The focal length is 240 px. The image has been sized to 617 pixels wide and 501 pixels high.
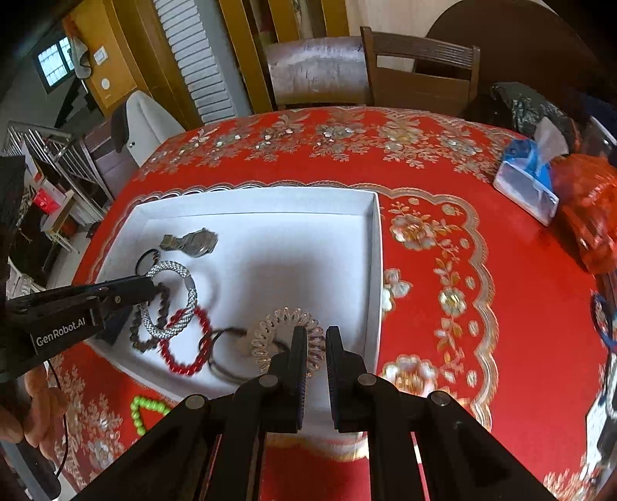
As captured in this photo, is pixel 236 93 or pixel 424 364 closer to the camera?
pixel 424 364

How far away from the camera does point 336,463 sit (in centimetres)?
13.7

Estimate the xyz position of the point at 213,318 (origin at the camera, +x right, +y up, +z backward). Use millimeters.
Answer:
(-90, -41, -206)

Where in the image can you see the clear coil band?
(270,328)

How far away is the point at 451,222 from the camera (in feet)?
0.730

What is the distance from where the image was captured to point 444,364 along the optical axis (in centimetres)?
16.0

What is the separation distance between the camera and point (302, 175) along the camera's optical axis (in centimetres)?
28.7

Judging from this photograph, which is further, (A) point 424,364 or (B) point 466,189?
(B) point 466,189

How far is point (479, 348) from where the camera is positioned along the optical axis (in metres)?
0.159

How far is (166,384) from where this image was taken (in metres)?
0.169

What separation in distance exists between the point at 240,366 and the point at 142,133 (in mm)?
867

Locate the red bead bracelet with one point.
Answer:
[185,347]

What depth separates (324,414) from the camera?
0.512 ft

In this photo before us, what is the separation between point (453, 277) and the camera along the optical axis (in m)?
0.194

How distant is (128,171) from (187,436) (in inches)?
40.98

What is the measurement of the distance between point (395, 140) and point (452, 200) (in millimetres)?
140

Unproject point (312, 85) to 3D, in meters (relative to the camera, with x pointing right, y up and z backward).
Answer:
(0.005, 0.658, -0.640)

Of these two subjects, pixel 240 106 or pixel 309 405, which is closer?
pixel 309 405

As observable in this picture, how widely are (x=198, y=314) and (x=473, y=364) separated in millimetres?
251
